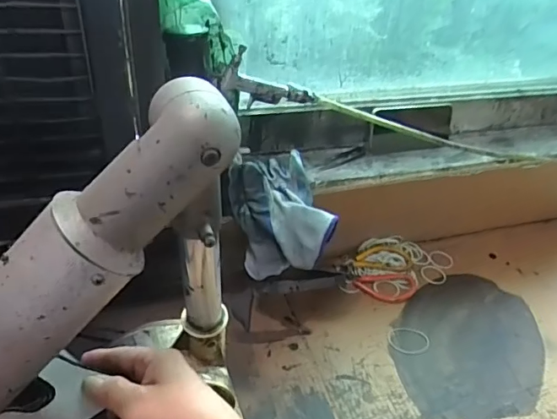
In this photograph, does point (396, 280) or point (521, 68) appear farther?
point (521, 68)

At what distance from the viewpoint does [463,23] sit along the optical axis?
32.07 inches

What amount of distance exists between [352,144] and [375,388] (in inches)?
15.57

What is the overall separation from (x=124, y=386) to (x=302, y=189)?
0.386 m

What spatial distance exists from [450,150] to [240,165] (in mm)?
406

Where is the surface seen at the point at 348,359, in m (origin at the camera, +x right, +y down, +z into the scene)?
(0.100, 0.212, 0.690)

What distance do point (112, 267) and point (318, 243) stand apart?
0.367 m

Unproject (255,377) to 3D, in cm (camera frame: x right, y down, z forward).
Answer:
(-3.1, 22.4, 65.3)

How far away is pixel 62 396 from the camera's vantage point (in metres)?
0.363

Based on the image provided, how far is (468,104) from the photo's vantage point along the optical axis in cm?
89.0

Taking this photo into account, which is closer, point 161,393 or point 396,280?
point 161,393

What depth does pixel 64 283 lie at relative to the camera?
0.885 ft

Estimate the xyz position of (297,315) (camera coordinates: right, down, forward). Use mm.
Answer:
(29, 162, 745)

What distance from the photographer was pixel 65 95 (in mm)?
546

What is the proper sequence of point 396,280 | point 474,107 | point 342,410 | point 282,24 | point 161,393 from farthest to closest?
point 474,107
point 396,280
point 282,24
point 342,410
point 161,393

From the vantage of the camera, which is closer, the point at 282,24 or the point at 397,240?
the point at 282,24

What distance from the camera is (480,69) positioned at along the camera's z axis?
0.906 metres

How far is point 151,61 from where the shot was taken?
0.569 meters

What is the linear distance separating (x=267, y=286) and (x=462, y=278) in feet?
1.244

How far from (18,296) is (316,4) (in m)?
0.586

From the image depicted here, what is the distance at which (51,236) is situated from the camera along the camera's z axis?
10.56 inches

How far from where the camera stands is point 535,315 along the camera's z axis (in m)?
0.790

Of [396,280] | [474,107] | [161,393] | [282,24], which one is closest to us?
[161,393]
